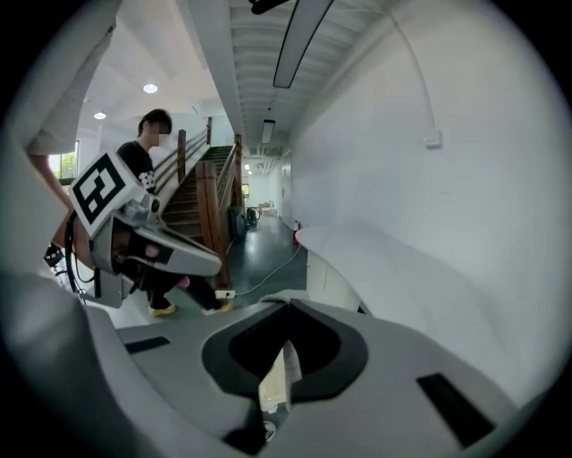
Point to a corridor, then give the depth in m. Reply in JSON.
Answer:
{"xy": [260, 224], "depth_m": 4.173}

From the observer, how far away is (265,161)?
4.428m

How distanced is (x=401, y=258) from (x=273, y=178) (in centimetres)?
482.2

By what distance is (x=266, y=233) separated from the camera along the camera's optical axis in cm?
330.6

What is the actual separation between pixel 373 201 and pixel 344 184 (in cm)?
41.3

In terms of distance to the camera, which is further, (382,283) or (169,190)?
(169,190)

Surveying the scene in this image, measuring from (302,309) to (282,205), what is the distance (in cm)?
417.6

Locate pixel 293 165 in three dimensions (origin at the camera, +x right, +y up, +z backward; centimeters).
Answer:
(13.3, 153.1, -296.3)

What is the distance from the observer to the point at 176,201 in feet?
7.141

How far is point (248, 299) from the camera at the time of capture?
1229mm

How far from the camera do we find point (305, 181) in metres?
2.280

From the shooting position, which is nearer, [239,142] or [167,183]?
[167,183]

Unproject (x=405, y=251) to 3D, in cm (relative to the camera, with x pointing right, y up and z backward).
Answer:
(58.3, -10.1, -54.2)

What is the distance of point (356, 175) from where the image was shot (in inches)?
40.95

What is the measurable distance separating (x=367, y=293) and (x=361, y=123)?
1.257 metres

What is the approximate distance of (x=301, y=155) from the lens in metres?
2.376

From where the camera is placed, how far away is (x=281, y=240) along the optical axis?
9.283 feet

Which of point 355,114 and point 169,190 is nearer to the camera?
point 355,114
